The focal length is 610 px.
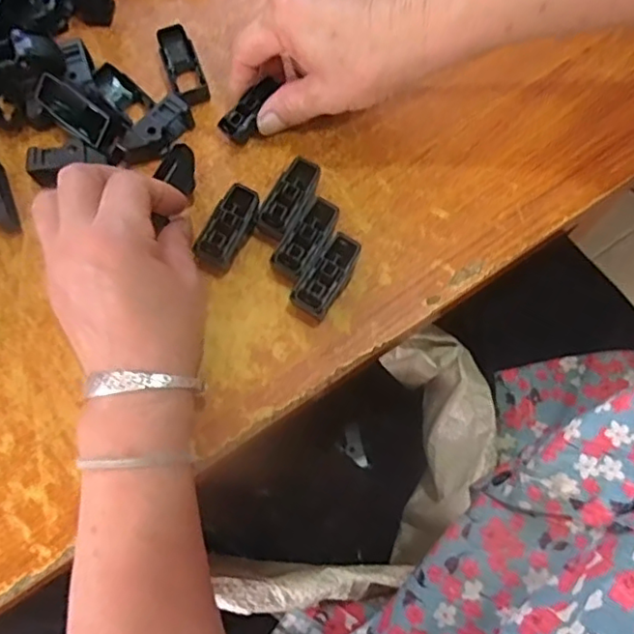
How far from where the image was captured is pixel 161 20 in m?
0.426

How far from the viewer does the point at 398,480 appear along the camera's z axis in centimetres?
58.6

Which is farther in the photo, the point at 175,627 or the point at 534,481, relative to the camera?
the point at 534,481

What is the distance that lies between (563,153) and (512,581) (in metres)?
0.263

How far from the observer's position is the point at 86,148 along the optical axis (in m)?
0.375

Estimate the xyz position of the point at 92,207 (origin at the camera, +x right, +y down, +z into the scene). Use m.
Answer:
(-0.114, -0.056, 0.308)

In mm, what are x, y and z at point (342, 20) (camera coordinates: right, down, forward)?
(13, -152, 313)

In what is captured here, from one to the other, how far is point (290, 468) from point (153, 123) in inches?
14.36

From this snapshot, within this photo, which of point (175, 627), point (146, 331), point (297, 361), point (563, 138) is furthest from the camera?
point (563, 138)

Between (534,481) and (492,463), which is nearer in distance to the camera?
(534,481)

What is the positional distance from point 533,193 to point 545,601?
0.788 feet

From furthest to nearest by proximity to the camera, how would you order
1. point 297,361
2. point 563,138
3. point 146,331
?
point 563,138 → point 297,361 → point 146,331

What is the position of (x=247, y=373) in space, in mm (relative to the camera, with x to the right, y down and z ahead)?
(-40, 33, 354)

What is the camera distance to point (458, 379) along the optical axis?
46.5 cm

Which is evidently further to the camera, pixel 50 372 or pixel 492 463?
pixel 492 463

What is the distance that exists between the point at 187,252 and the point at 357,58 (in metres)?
0.140

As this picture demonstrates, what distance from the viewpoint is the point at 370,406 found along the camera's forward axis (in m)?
0.594

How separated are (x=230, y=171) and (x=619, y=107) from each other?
0.261 meters

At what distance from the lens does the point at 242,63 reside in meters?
0.361

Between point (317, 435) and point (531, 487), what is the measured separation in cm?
31.2

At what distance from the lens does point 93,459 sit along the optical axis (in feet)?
0.949

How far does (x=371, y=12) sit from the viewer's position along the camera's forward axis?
0.310 meters

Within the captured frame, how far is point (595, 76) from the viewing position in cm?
40.8
